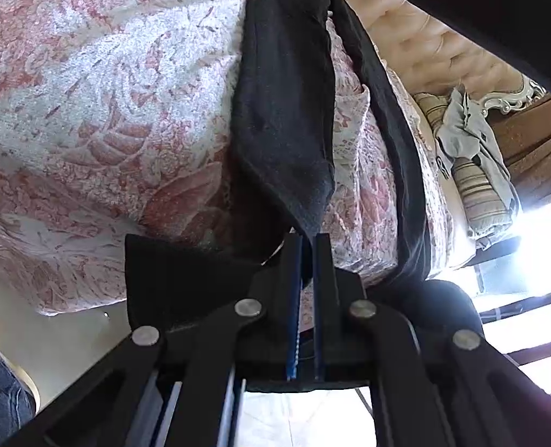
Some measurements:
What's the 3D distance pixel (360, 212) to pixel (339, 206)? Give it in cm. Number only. 3.2
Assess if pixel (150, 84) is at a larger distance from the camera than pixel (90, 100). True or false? true
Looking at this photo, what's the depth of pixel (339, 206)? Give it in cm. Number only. 27.9
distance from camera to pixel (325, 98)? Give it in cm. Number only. 29.4
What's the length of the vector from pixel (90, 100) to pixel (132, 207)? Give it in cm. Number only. 5.0
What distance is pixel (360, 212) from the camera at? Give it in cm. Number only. 30.0
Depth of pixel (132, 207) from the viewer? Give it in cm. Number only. 13.9
